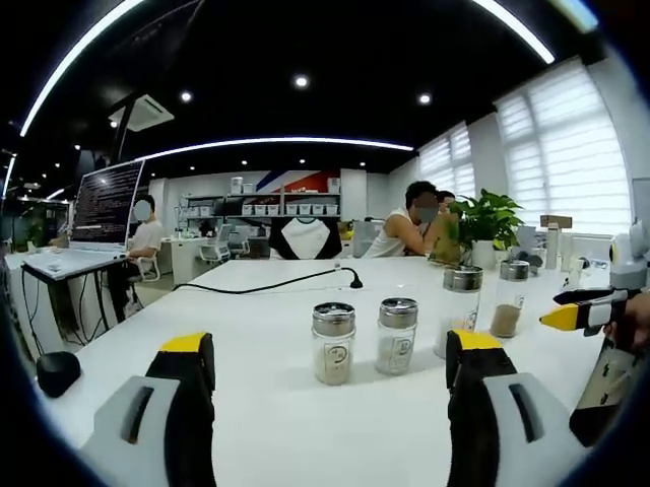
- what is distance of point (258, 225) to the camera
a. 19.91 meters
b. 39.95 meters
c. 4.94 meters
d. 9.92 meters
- c
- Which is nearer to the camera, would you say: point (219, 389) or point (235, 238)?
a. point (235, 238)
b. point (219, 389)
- b
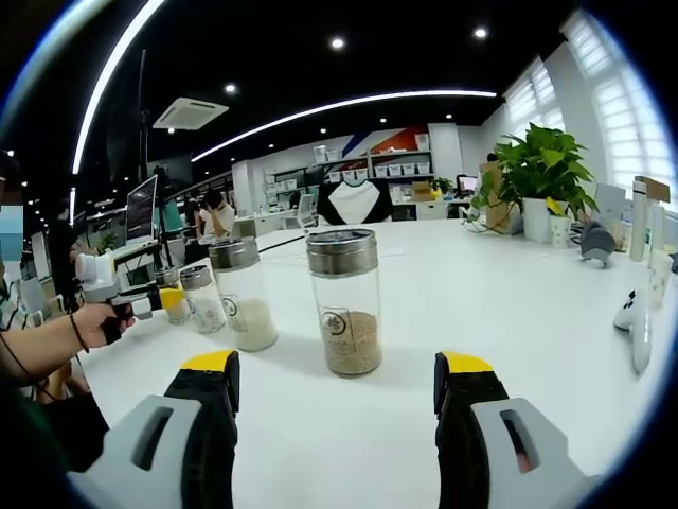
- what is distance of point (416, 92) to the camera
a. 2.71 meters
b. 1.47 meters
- a
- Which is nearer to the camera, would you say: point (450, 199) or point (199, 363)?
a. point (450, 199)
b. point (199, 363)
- b
